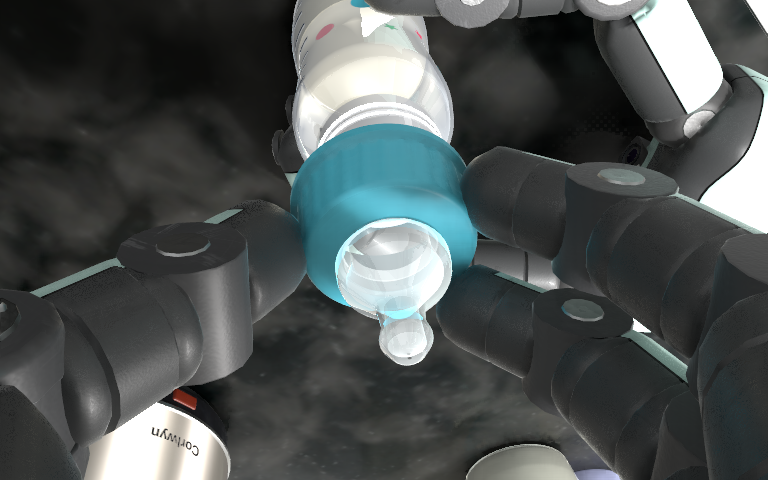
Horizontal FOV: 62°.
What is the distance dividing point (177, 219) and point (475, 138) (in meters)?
0.148

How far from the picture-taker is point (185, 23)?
0.249 meters

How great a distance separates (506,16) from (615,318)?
4.33 inches

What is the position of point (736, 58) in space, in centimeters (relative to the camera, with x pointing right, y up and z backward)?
(15.7, 8.1, -28.5)

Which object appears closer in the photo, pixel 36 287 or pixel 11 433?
pixel 11 433

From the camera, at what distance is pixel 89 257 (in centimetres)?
32.1

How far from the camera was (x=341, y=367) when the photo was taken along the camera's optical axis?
401 mm

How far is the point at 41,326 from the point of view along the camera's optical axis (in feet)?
0.300

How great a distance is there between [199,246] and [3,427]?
0.171 ft

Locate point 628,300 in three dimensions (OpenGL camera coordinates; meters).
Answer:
(0.042, -0.010, -0.111)

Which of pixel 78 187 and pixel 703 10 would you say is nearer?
pixel 703 10

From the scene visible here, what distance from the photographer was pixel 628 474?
11.3cm

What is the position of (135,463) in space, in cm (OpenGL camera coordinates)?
(-12.9, -11.6, -33.3)

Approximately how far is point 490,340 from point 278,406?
30.4 cm

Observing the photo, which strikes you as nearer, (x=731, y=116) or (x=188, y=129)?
(x=731, y=116)

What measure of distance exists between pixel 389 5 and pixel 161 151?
13.6 centimetres

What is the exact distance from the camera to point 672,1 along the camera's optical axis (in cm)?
19.4

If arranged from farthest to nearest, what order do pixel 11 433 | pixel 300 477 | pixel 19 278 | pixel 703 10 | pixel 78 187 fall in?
pixel 300 477 > pixel 19 278 > pixel 78 187 > pixel 703 10 > pixel 11 433

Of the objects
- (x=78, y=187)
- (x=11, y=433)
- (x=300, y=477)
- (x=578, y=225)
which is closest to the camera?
(x=11, y=433)

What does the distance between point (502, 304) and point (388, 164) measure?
41 millimetres

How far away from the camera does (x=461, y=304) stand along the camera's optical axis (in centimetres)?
15.0

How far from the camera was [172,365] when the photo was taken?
11.0cm

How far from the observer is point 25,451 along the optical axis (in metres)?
0.074
